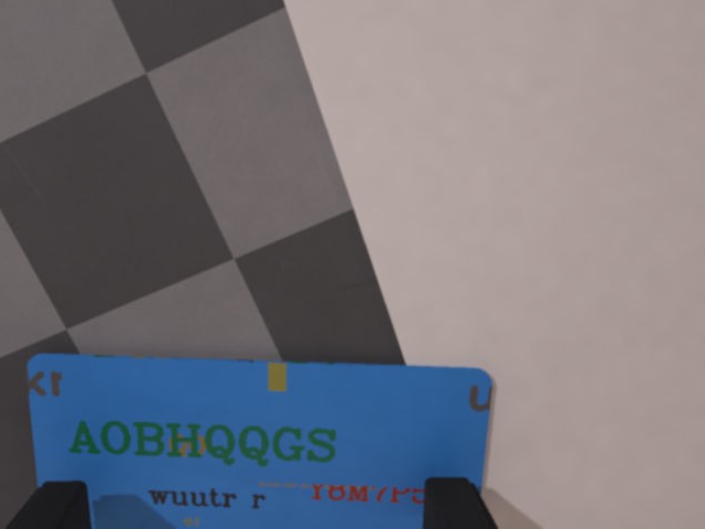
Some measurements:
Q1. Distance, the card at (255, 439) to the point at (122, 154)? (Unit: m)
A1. roughly 0.057 m

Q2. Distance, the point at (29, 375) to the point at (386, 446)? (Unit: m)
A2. roughly 0.068 m

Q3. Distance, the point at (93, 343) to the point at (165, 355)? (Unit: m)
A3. roughly 0.014 m

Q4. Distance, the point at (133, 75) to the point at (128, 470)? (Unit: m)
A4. roughly 0.073 m

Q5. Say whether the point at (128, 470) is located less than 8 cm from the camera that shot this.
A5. nope

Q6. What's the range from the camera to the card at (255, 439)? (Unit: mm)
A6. roughly 113 mm

